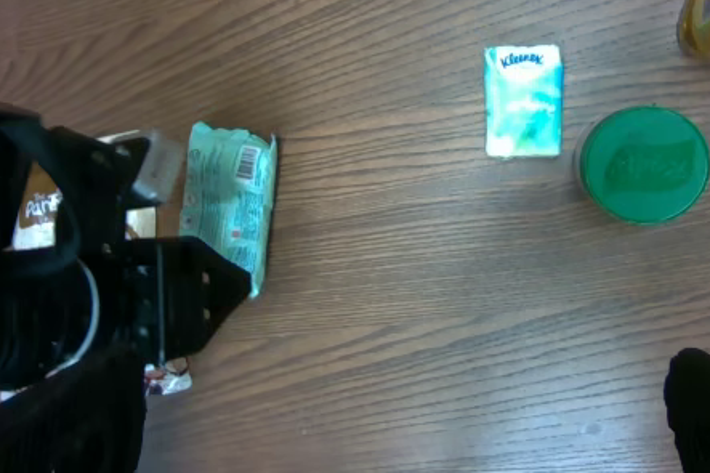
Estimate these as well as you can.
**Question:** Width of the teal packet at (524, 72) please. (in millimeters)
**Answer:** I'd say 49 millimeters.

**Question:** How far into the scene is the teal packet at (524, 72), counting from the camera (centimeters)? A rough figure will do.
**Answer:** The camera is 35 centimeters from the teal packet at (524, 72).

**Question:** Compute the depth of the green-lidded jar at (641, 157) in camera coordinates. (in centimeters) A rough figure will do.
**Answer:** 28 centimeters, roughly.

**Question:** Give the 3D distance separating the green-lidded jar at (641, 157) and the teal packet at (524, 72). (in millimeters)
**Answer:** Just about 102 millimeters.

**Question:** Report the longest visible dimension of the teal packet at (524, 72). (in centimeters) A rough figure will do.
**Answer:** Roughly 7 centimeters.

